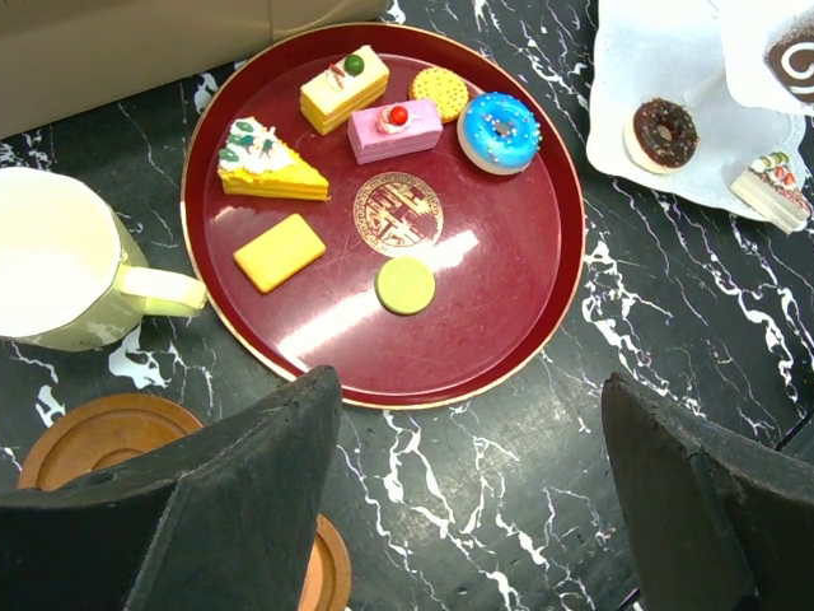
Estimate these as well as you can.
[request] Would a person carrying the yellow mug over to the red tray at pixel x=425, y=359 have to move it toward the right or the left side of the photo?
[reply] right
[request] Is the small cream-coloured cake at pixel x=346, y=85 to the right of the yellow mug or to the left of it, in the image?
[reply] right
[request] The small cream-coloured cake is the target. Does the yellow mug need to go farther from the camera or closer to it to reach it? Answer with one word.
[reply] farther
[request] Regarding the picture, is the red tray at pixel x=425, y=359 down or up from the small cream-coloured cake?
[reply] down
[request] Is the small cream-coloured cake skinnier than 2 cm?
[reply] nope
